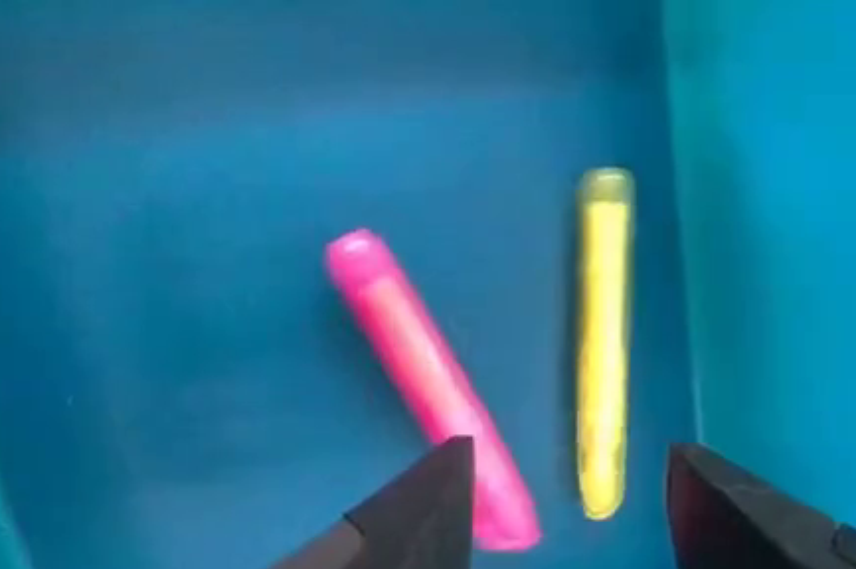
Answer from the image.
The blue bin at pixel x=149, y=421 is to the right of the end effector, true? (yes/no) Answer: No
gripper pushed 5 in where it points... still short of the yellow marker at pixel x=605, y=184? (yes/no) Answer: No
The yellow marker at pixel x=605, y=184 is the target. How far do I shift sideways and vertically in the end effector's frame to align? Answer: Right by 1.0 cm / up by 4.2 cm
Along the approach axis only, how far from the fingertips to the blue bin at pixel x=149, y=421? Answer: Roughly 2.5 cm
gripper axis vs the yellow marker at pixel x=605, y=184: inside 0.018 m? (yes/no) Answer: No
